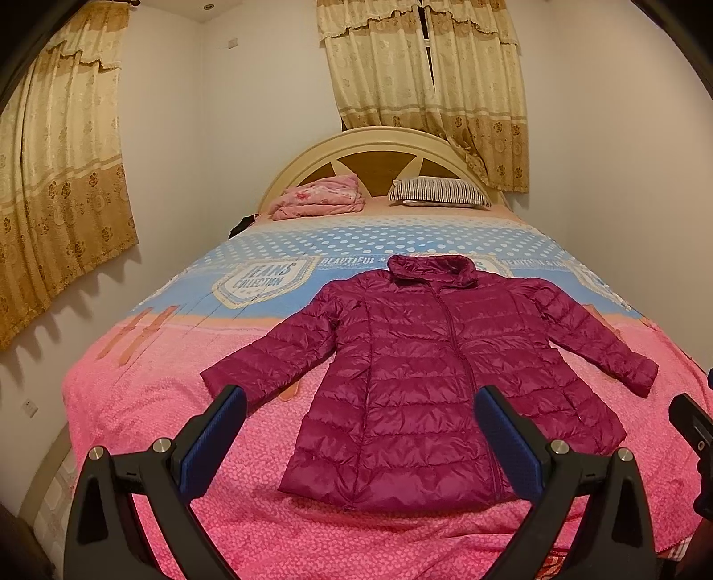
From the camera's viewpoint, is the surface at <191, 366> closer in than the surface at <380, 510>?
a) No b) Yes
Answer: a)
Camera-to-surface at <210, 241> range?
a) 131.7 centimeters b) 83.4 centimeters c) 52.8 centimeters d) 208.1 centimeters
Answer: d)
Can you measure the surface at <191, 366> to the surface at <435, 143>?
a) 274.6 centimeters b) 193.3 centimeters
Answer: b)
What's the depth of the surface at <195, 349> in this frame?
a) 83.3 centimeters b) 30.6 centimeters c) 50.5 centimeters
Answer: c)
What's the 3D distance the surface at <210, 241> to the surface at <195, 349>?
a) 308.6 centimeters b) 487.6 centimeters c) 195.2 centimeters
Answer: c)
